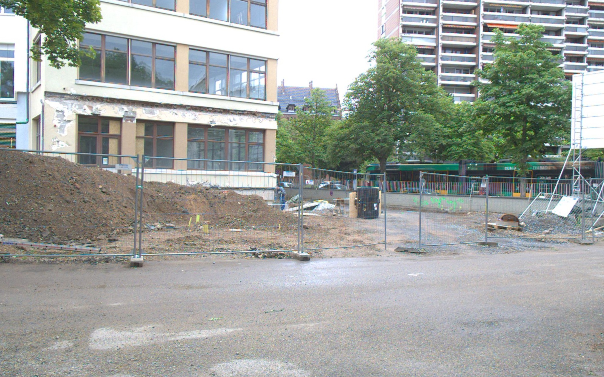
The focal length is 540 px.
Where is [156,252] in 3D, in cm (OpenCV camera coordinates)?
(-319, 133, 1179)

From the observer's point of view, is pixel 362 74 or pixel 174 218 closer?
pixel 174 218

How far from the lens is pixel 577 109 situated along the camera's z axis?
26304 millimetres

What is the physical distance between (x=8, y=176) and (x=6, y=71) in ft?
91.9

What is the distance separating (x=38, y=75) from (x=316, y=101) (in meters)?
29.5

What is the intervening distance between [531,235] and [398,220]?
7.76m

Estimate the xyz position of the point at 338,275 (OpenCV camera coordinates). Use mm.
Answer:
(662, 1504, 9744)

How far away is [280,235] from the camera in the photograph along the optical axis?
1653 centimetres

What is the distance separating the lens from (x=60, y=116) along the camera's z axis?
27033 millimetres

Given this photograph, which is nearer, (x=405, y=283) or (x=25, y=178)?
(x=405, y=283)

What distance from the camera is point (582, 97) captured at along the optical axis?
85.5 feet

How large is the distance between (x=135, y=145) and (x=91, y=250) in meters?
18.8

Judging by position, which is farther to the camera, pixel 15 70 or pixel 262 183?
pixel 15 70

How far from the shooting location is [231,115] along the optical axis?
1269 inches

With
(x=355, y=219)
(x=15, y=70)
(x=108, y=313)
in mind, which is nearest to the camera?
(x=108, y=313)

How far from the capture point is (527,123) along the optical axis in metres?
35.7

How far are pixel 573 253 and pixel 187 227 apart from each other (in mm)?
11181

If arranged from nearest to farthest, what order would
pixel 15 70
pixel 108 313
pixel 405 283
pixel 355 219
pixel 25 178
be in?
pixel 108 313, pixel 405 283, pixel 25 178, pixel 355 219, pixel 15 70

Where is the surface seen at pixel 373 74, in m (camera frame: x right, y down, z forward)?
(5.59, -8.55, 42.11)

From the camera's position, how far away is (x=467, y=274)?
32.9 feet

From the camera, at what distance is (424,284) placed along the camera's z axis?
29.0 ft

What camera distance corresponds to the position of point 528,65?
1292 inches

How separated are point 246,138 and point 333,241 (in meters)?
19.0
